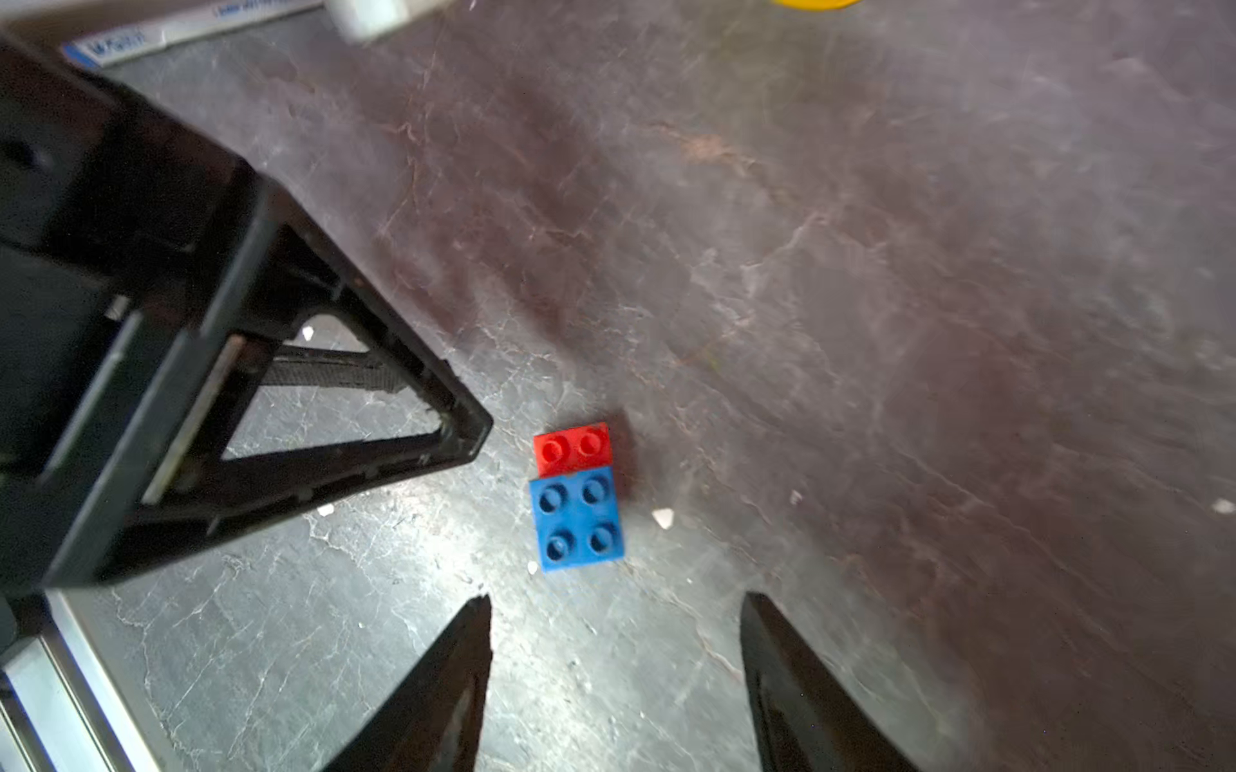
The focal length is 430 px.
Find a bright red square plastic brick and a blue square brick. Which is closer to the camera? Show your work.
Bright red square plastic brick: pixel (568, 451), depth ≈ 18.1 cm
Blue square brick: pixel (573, 500), depth ≈ 16.1 cm
Compare the depths: 16.1 < 18.1
Answer: blue square brick
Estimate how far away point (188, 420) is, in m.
0.07
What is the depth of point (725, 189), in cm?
21.2
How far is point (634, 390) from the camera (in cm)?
20.3
